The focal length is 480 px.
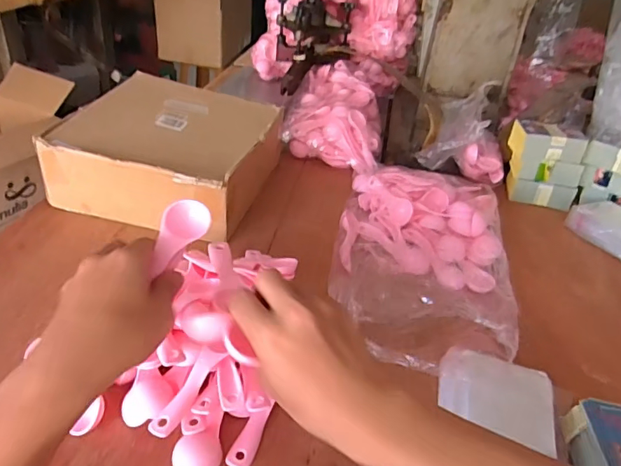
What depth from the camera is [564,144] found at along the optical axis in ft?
2.49

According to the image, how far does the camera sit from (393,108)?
124.2 centimetres

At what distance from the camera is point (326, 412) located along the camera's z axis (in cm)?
31.2

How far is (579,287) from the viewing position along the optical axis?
63.4 cm

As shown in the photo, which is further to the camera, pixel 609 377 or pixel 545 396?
pixel 609 377

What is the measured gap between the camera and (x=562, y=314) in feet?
1.94

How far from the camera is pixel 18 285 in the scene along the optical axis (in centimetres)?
56.1

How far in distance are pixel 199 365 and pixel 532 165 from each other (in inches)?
24.46

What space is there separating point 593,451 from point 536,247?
34.7cm

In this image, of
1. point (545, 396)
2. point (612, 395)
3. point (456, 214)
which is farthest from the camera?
point (456, 214)

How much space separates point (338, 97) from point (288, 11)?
1.053ft

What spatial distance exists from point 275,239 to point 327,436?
1.223 feet

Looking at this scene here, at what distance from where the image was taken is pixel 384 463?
302mm

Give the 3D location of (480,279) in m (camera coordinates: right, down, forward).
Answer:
(0.218, 0.059, 0.624)

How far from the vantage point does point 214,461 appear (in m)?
0.40

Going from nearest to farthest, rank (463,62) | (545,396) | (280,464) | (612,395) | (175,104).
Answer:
(280,464), (545,396), (612,395), (175,104), (463,62)

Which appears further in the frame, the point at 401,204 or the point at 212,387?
the point at 401,204

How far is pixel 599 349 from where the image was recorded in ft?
1.80

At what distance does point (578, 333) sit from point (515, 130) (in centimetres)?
37.2

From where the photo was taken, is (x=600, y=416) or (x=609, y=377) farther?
(x=609, y=377)

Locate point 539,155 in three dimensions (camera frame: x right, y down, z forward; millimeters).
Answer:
(367, -124, 775)

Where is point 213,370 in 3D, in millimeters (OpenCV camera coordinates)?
(-86, 122, 429)

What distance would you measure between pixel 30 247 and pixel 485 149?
74.5 cm
